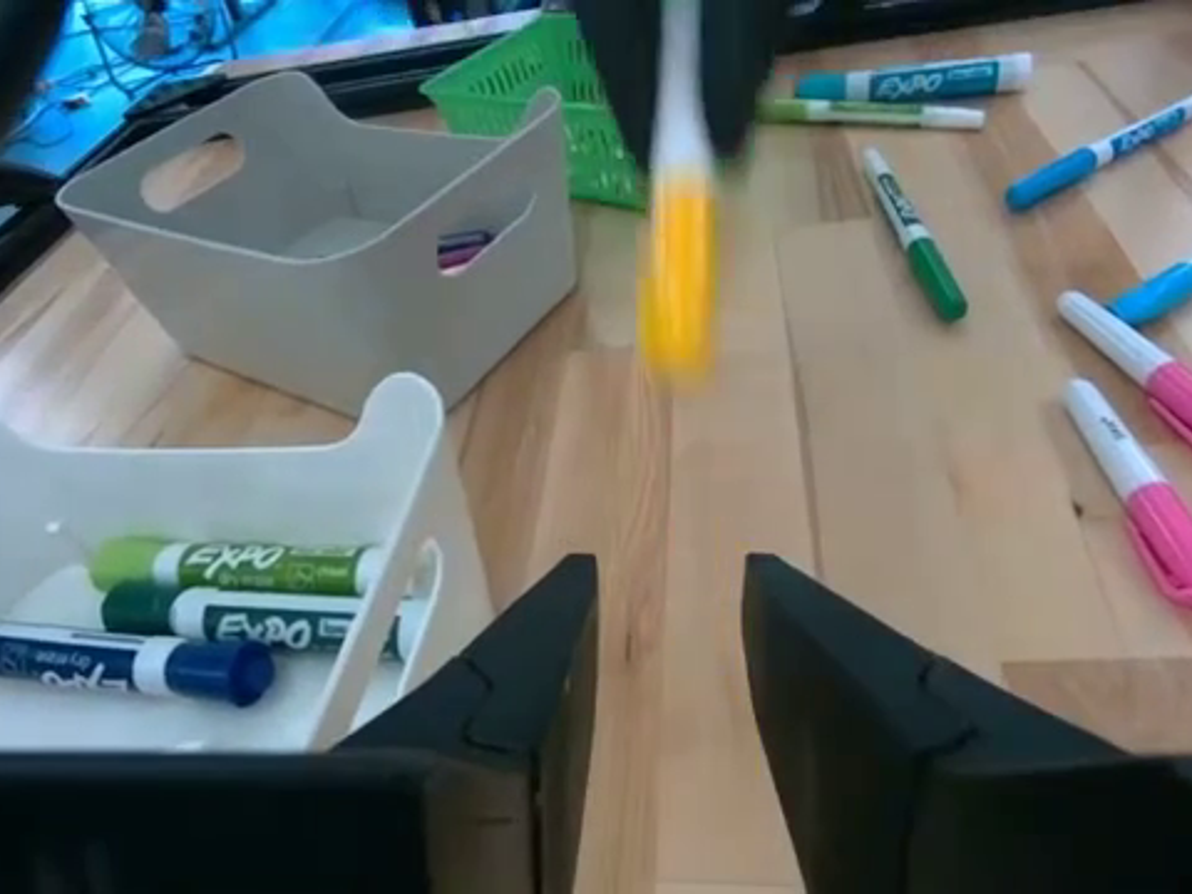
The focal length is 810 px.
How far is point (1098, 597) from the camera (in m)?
0.212
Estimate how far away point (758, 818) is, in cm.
18.8
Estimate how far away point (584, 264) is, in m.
0.377
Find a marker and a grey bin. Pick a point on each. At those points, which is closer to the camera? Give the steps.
Marker: at (1168, 535), depth ≈ 21.1 cm
Grey bin: at (284, 274), depth ≈ 26.2 cm
Comparison: 21.1 < 26.2
Closer: marker
